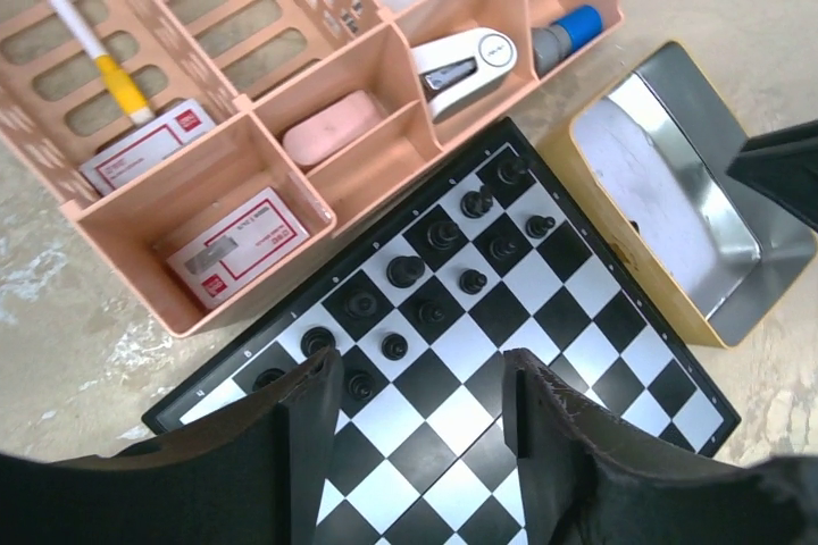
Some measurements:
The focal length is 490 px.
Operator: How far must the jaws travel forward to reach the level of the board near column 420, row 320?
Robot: ~99 mm
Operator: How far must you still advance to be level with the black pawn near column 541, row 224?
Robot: ~150 mm
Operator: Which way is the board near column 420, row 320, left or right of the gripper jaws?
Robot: Left
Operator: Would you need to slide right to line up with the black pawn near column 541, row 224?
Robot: Yes
